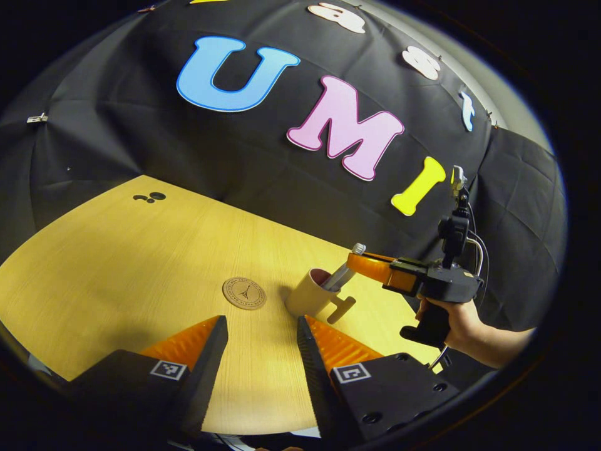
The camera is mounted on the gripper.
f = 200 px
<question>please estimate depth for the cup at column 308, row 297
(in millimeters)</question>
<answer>350 millimeters.</answer>
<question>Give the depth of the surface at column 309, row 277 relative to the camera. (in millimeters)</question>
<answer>354 millimeters.</answer>
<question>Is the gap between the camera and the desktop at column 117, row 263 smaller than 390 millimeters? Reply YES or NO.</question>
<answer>YES.</answer>
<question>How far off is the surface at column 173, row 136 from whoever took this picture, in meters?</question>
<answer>0.492 meters.</answer>
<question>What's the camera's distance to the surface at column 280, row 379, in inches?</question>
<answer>8.2 inches.</answer>
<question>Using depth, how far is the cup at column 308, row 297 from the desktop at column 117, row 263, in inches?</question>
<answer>13.9 inches.</answer>
